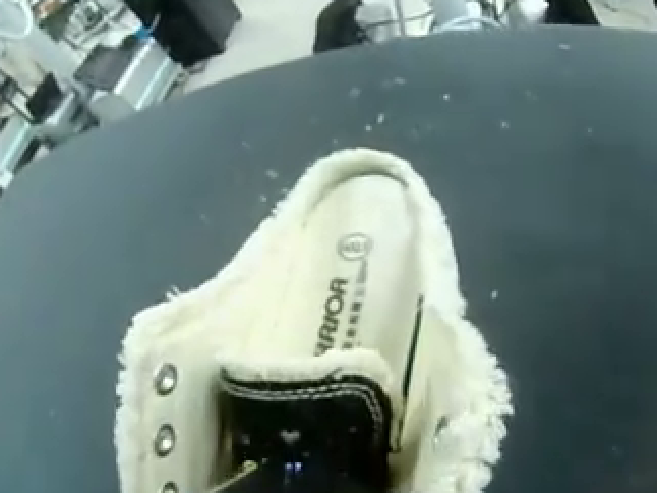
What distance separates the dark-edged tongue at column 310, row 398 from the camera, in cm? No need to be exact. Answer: 11 cm
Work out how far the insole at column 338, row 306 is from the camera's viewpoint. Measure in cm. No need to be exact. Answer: 17 cm
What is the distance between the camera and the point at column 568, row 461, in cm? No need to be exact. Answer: 13 cm
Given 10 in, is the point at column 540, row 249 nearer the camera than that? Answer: yes
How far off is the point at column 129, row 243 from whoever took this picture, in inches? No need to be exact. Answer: 12 in
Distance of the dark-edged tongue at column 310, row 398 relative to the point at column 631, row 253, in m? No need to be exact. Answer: 0.16 m
